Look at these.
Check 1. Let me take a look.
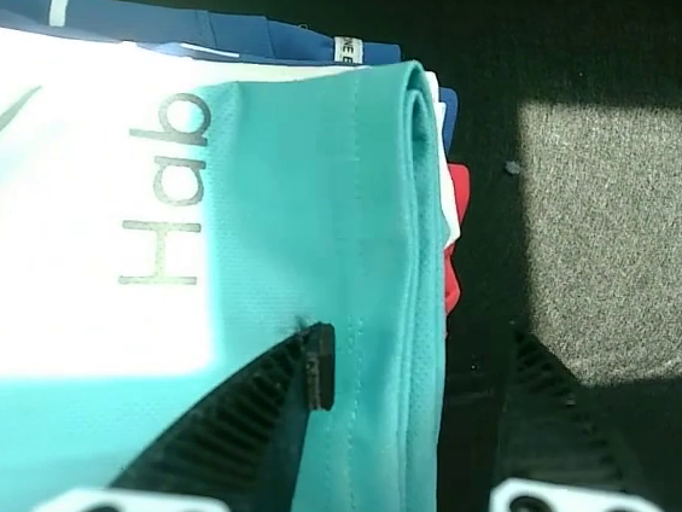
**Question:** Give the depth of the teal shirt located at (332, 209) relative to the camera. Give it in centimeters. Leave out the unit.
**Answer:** 13.9

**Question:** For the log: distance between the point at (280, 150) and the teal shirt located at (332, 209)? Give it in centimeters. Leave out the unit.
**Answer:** 2.2

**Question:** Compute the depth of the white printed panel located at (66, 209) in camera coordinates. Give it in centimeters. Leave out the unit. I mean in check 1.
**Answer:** 13.1

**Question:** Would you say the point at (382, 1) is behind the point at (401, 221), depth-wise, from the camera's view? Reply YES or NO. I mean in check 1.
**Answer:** YES

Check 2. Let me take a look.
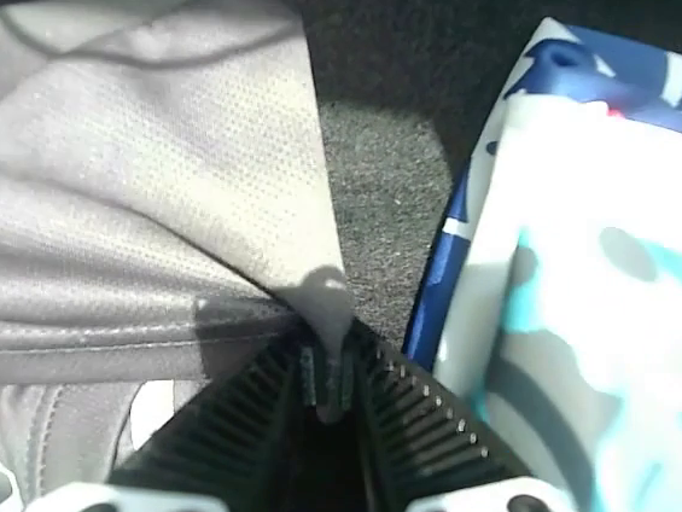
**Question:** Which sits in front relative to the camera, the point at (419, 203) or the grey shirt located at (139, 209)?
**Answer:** grey shirt located at (139, 209)

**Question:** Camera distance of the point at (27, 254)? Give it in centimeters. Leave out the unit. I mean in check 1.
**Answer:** 12.9

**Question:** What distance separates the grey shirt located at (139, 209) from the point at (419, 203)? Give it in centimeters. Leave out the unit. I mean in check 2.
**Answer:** 7.4

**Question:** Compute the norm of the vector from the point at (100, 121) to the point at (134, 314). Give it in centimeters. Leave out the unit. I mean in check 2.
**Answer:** 4.7

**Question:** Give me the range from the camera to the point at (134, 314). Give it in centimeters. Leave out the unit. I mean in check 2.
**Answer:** 13.8

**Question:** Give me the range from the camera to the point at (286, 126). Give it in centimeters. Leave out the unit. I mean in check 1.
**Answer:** 14.3

